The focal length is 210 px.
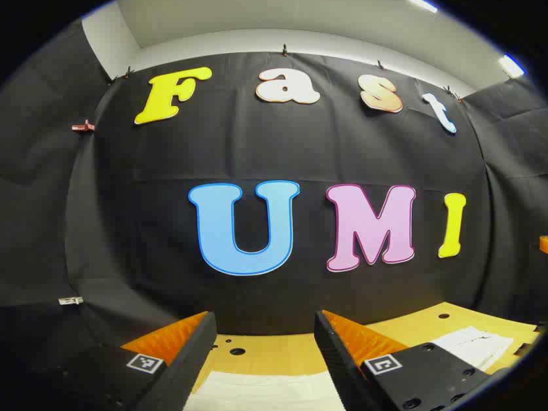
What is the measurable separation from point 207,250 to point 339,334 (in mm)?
562

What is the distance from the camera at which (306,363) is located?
1.574 ft

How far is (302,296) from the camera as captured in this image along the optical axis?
623 millimetres

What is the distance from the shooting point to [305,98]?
2.067 feet

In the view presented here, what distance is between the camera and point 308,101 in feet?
2.065

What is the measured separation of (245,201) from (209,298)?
0.388 m

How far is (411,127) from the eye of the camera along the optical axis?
2.091ft

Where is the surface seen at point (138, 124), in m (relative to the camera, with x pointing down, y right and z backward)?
(-0.350, -0.486, -0.594)

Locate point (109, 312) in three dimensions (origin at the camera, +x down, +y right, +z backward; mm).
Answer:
(443, -621, -502)

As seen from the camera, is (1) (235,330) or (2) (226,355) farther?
(1) (235,330)

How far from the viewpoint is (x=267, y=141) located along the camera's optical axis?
614 mm

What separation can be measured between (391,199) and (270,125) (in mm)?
476

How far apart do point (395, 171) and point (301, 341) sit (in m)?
0.789

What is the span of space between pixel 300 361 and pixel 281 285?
1.037 ft

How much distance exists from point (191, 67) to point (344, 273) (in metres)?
1.058

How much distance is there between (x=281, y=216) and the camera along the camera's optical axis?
0.611m

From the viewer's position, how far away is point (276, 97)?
2.040ft

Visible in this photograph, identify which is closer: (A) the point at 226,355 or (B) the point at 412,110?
(A) the point at 226,355

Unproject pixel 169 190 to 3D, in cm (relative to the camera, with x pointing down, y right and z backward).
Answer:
(-5.8, -32.9, -60.5)

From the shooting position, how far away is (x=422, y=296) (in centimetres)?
63.3
